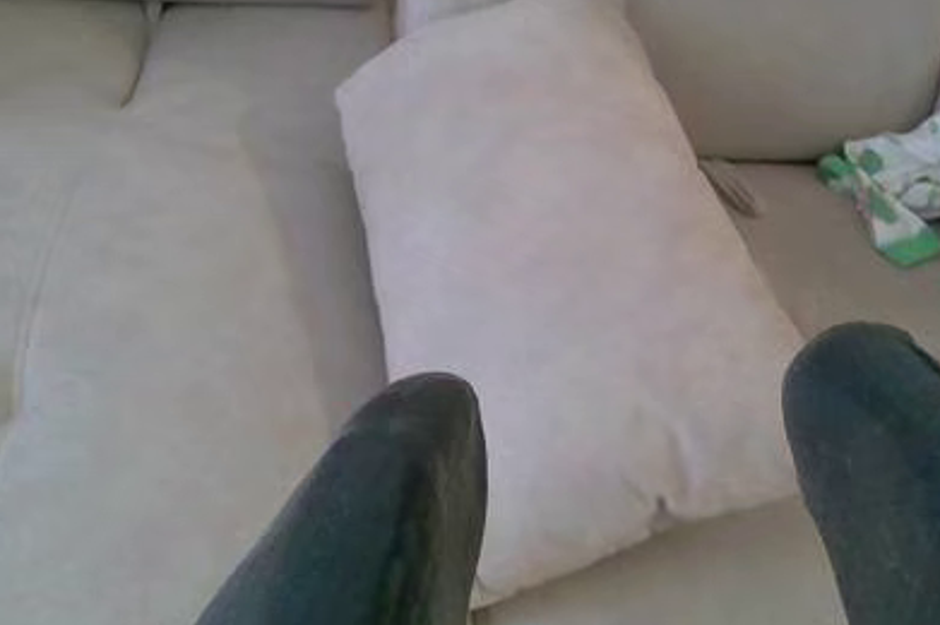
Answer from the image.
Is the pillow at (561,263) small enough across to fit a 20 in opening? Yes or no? yes
